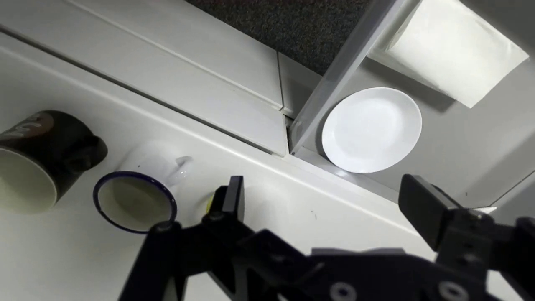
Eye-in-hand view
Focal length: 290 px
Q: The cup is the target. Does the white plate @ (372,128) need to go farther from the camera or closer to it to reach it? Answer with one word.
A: closer
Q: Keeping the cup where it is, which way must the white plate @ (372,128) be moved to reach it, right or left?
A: left
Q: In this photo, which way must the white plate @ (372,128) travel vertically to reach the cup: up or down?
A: down
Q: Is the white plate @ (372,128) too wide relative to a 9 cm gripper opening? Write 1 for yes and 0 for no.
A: 1
